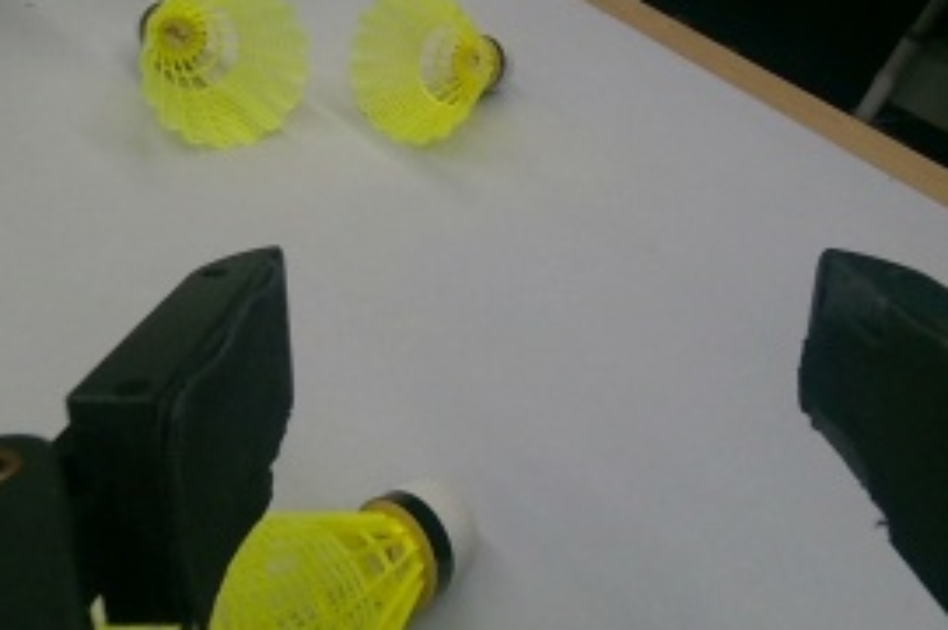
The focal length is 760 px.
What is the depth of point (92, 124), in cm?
28.7
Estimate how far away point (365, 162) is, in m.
0.309
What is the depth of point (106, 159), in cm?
27.4
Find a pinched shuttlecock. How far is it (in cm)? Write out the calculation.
Location: (222, 61)
Edges: (141, 59), (306, 59)
Apparent size = 306 − 141 = 165 px
True size ≈ 6.1 cm
Distance = focal length × true size ÷ apparent size = 760 × 6.1 ÷ 165 = 28.1 cm
